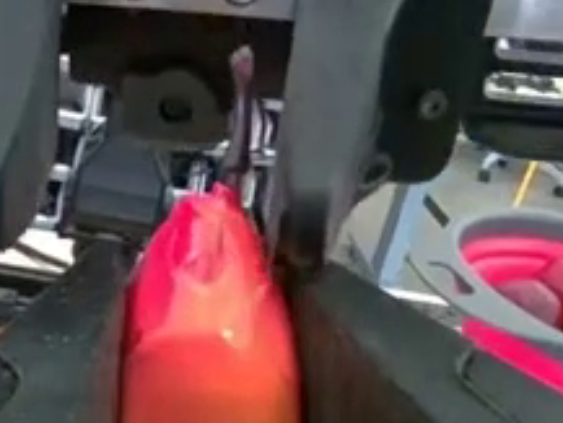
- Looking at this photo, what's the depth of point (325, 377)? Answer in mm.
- 89 millimeters
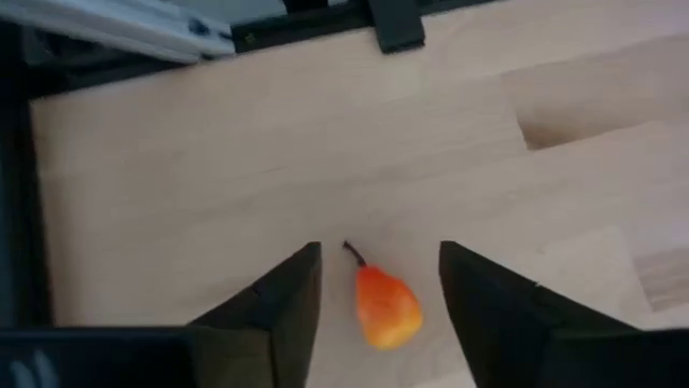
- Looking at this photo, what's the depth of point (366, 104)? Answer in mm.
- 193 millimeters
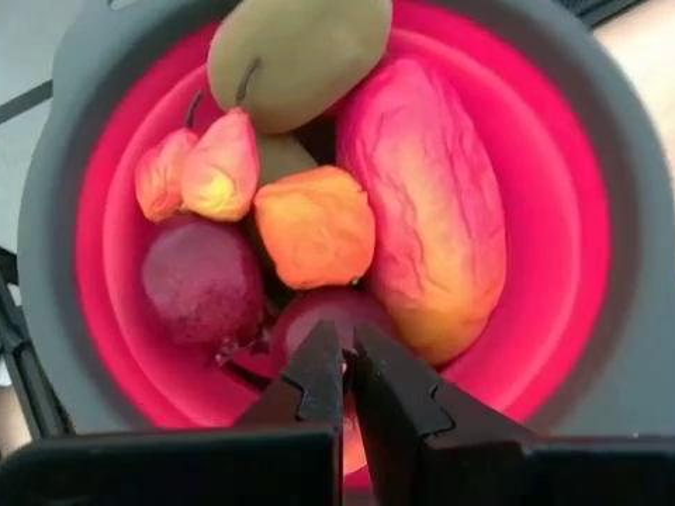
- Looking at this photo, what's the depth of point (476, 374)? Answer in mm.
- 164 millimeters
